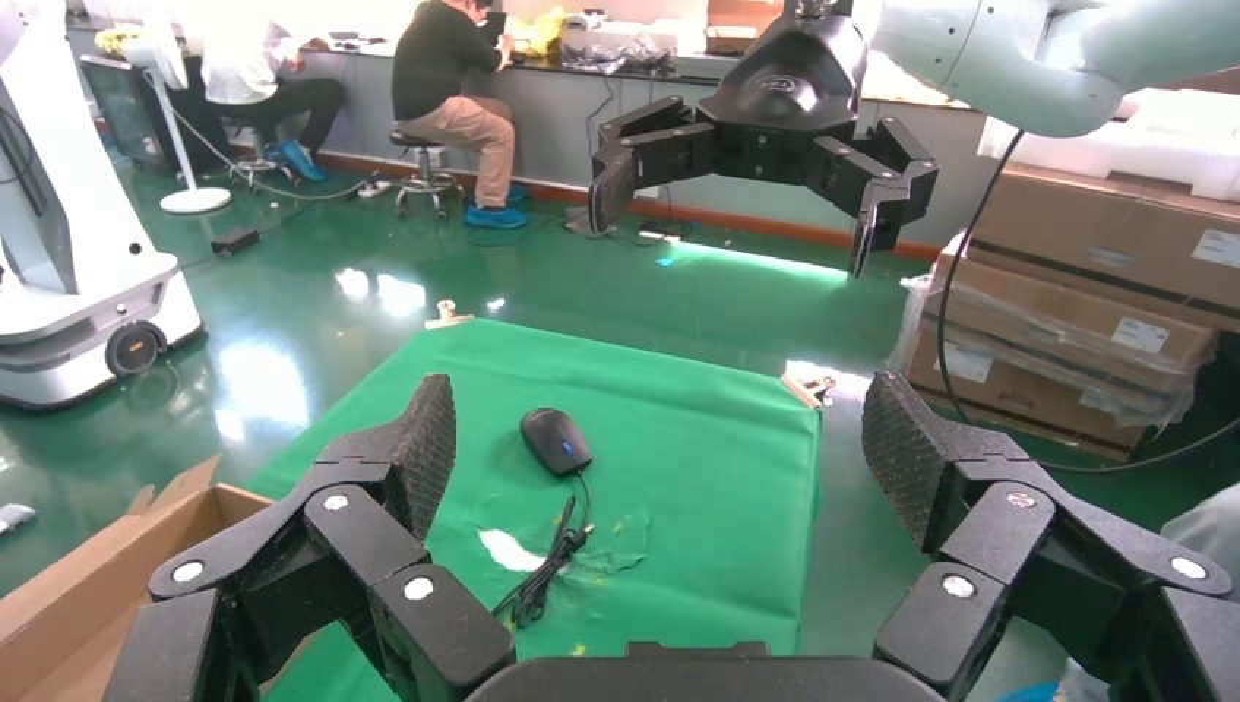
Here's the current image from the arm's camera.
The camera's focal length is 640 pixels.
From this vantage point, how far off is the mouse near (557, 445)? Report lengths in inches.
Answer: 28.2 inches
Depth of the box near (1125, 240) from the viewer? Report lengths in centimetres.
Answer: 157.9 centimetres
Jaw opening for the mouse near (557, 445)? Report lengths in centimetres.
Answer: 6.0 centimetres
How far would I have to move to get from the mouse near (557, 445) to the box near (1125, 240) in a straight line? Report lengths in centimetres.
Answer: 163.6 centimetres
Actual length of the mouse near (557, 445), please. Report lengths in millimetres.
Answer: 91 millimetres
